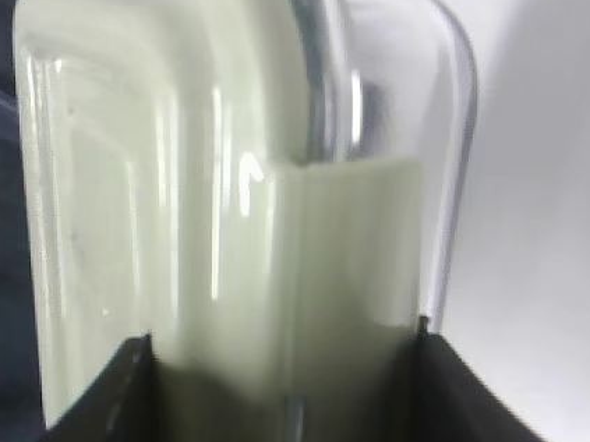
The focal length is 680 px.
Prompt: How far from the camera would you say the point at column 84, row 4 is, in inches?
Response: 4.4 in.

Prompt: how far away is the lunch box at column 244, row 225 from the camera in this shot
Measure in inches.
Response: 3.5 in.

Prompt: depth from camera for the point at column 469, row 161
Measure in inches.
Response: 10.5 in.

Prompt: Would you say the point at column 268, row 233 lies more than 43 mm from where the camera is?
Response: Yes.

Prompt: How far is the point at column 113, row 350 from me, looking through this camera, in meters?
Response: 0.127 m.

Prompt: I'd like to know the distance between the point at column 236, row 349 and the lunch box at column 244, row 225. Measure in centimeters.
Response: 1.8 cm.

